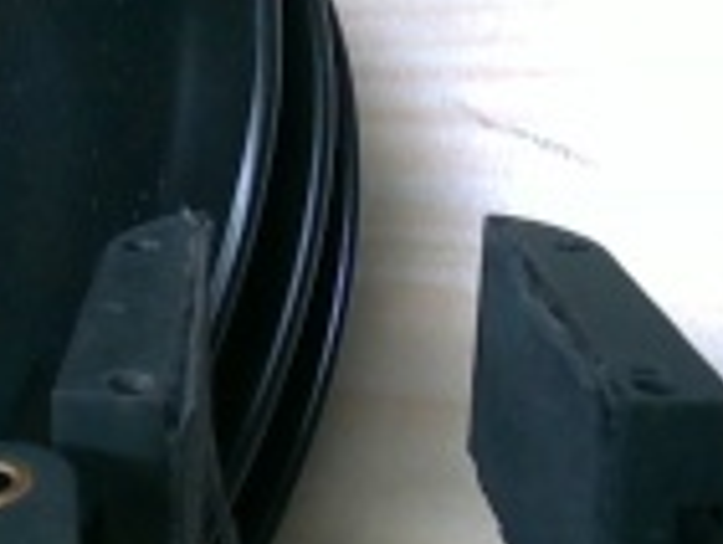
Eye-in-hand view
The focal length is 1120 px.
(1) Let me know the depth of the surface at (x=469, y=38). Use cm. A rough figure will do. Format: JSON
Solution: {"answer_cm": 18}
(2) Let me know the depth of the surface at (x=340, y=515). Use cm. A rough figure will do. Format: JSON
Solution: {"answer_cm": 15}
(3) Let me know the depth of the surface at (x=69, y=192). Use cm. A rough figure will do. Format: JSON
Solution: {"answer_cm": 18}
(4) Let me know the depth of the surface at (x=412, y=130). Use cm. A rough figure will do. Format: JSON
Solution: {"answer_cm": 18}
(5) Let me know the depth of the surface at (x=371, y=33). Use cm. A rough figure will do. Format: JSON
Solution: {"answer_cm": 19}
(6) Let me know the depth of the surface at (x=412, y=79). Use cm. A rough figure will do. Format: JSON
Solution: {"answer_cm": 18}
